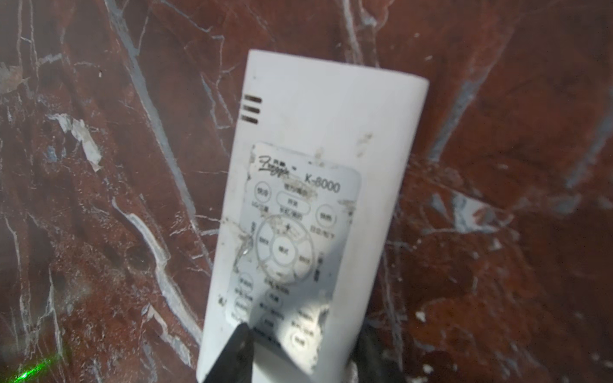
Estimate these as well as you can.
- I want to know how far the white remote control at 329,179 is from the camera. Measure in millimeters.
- Close to 81 mm.
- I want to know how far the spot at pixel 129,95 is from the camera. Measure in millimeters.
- Close to 137 mm.
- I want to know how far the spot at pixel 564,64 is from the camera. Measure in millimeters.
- Close to 70 mm.
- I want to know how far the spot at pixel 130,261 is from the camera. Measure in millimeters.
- Close to 152 mm.
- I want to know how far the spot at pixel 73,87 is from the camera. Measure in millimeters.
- Close to 156 mm.
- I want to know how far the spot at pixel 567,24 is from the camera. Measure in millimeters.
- Close to 68 mm.
